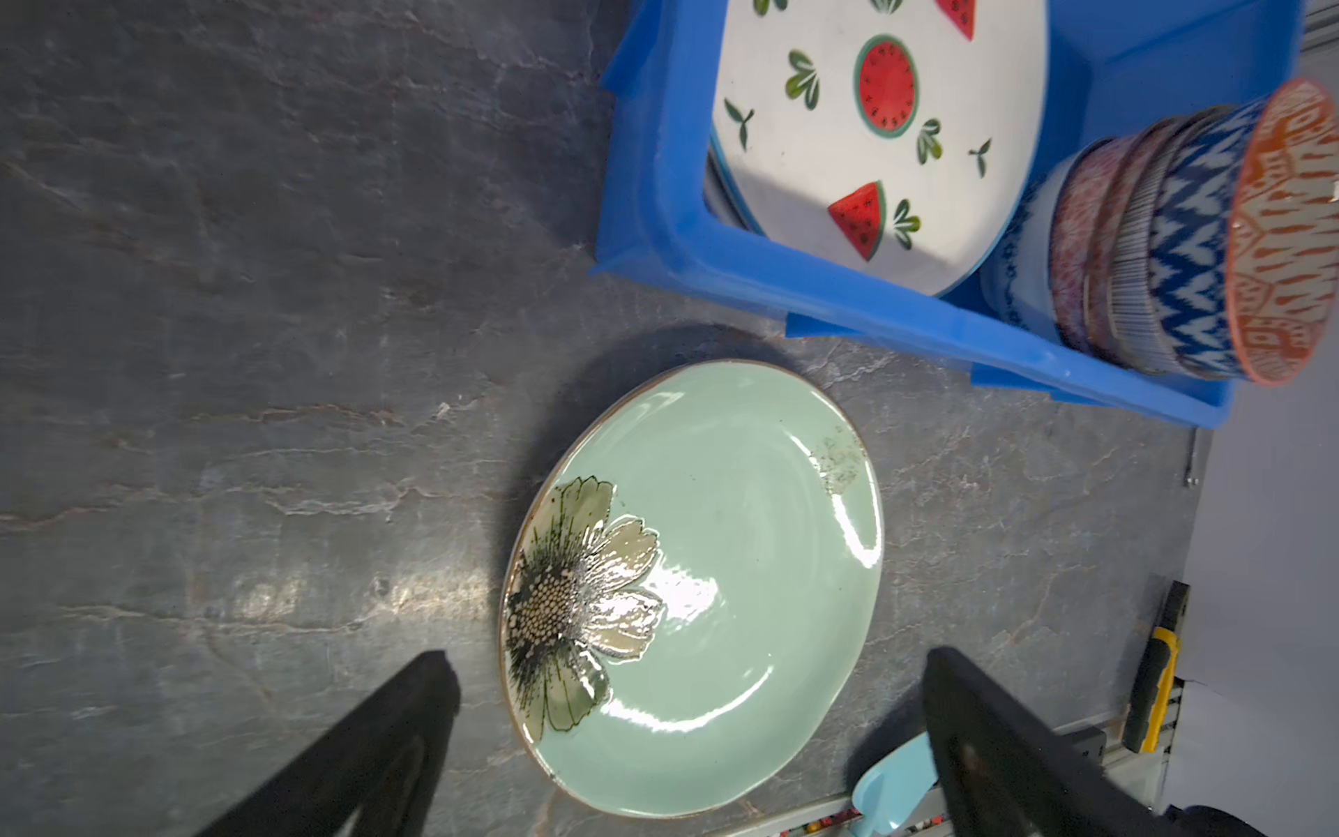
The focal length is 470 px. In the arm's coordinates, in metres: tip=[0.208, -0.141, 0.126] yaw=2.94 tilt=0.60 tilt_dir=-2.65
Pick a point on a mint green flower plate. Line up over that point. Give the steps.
Mint green flower plate: pixel (717, 593)
Going straight down, the gripper lands at: (551, 530)
Error right in the image ≈ 0.082 m
Error up in the image ≈ -0.047 m
Image right, in the arm's axes = (cos(yaw), sin(yaw)) = (cos(2.94), sin(2.94)) = (-0.980, 0.200)
Image up, in the arm's axes = (-sin(yaw), cos(yaw)) = (-0.200, -0.980)
Move = error right · image right + error up · image up = 0.082 · (-0.980, 0.200) + (-0.047) · (-0.200, -0.980) = (-0.071, 0.062) m
Goal = tip + move = (0.208, -0.141) + (-0.071, 0.062) = (0.137, -0.079) m
Length of the move = √((-0.071)² + 0.062²) = 0.094 m
Lined up already (within 0.02 m)? 0.094 ≥ 0.02, so no
